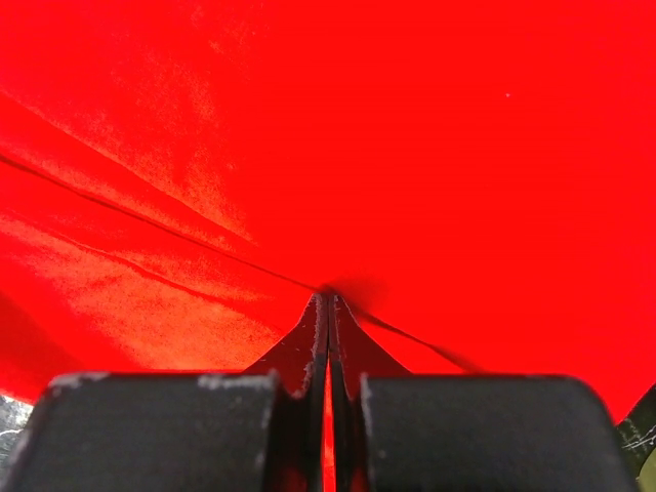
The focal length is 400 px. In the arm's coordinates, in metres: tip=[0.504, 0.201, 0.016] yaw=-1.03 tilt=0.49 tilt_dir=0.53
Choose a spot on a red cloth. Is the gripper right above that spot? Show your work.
Red cloth: pixel (438, 159)
Where the gripper would land: (327, 298)
Error right in the image ≈ 0.037 m
Error up in the image ≈ 0.052 m
Image right, in the arm's axes = (cos(yaw), sin(yaw)) = (cos(-1.03), sin(-1.03)) = (0.515, -0.857)
Image up, in the arm's axes = (-sin(yaw), cos(yaw)) = (0.857, 0.515)
Move = error right × image right + error up × image up = 0.037 × (0.515, -0.857) + 0.052 × (0.857, 0.515) = (0.064, -0.005) m
New position = tip + move = (0.504, 0.201) + (0.064, -0.005) = (0.568, 0.196) m
Length of the move = √(0.064² + (-0.005)²) = 0.064 m
Lined up (within 0.02 m)? 0.064 ≥ 0.02, so no
